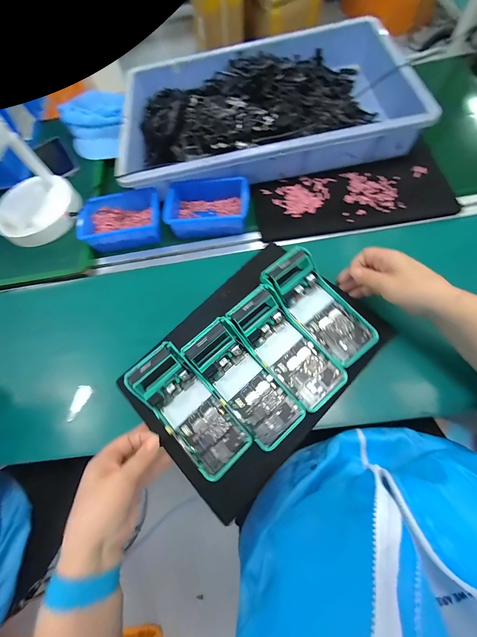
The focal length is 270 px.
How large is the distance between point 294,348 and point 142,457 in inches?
9.16

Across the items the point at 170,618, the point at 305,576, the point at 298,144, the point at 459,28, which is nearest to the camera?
the point at 305,576

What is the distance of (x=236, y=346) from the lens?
37.0cm

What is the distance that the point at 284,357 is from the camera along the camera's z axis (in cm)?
37.8

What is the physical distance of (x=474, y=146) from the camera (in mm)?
757

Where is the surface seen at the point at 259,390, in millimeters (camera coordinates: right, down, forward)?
(29, 98, 367)

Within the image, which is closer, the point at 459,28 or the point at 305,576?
the point at 305,576

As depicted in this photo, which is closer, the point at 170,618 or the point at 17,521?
the point at 17,521

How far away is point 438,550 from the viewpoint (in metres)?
0.179

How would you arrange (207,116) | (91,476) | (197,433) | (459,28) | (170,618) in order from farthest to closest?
(170,618), (459,28), (207,116), (197,433), (91,476)

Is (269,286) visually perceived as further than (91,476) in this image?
Yes

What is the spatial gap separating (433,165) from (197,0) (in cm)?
178.5

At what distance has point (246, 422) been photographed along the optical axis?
35.0cm

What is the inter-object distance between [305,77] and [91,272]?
0.566 metres

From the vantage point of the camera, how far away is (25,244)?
0.511 meters

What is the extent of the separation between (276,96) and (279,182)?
0.513 ft

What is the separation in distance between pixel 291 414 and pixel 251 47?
28.32 inches

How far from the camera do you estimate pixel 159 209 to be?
0.481 m

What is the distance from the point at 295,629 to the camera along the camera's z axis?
6.57 inches

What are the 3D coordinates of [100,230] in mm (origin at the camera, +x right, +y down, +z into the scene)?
(-262, -168, 511)

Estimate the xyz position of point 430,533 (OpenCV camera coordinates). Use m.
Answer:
(0.136, 0.151, 0.190)

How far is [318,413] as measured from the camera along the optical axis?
0.354 m

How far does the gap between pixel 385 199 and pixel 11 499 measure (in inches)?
34.18
